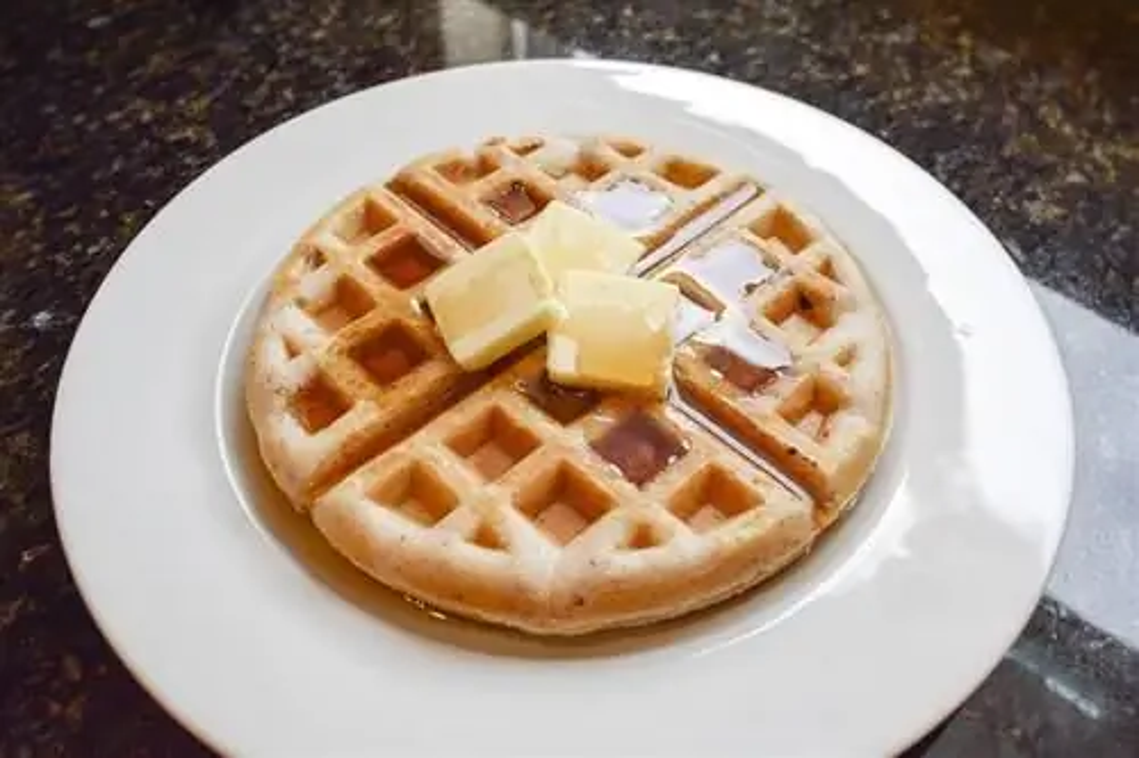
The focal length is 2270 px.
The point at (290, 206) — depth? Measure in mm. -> 683 mm
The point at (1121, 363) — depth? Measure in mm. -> 676 mm
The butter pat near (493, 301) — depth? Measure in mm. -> 611 mm
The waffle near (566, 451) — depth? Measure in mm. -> 596 mm
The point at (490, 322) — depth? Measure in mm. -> 610 mm
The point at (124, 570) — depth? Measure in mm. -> 573 mm
